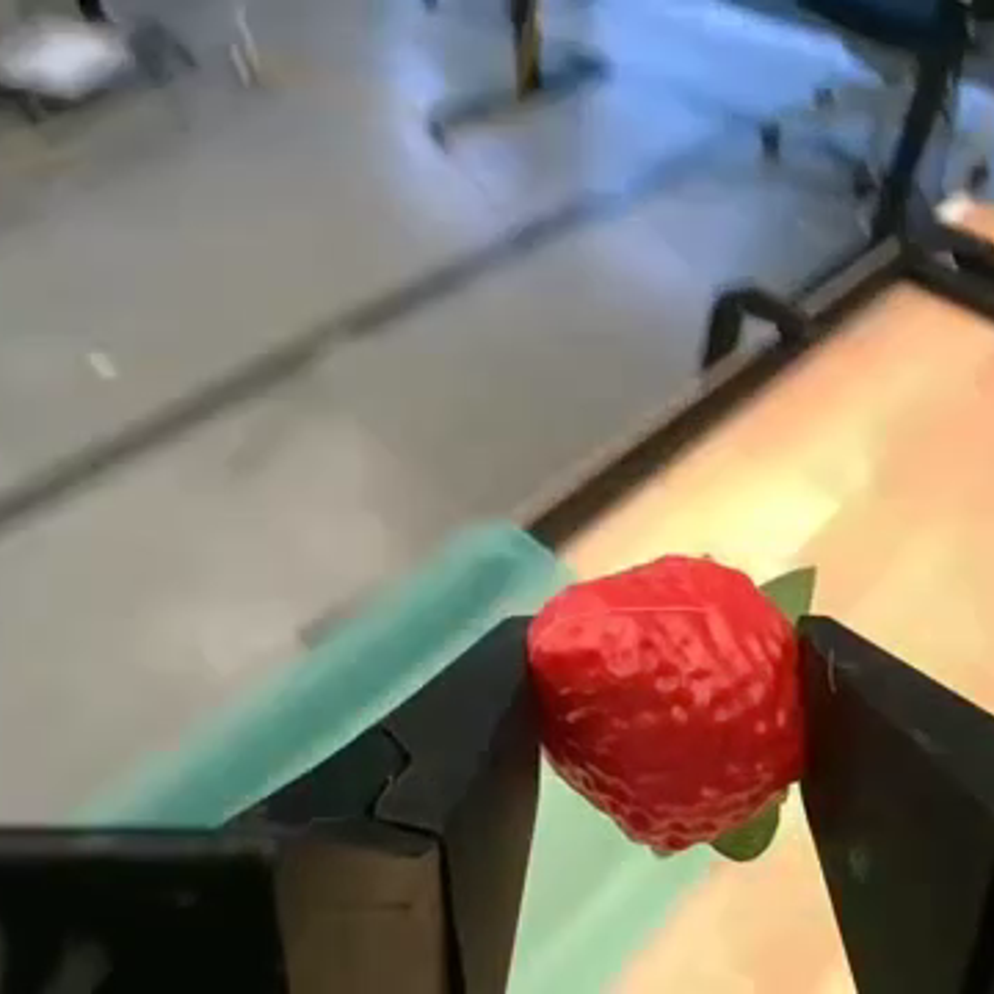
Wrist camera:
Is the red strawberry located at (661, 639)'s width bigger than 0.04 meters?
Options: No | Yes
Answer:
No
